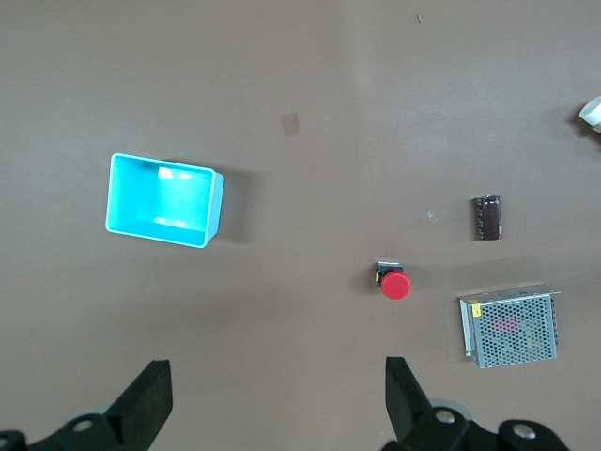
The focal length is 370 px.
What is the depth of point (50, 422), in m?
0.62
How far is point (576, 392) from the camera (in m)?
0.56
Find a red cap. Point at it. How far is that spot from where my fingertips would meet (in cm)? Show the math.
Where the fingertips would meet: at (280, 367), depth ≈ 16.4 cm
Red cap: at (395, 286), depth ≈ 47.8 cm
Forward = object depth - fingertip depth = 47.8 - 16.4 = 31.4 cm
Right of the fingertips ≈ 13.2 cm
Down from the fingertips ≈ 1.2 cm
Distance = √(forward² + right² + down²) = √(31.4² + 13.2² + 1.2²) = 34.1 cm
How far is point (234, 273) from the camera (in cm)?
56.8
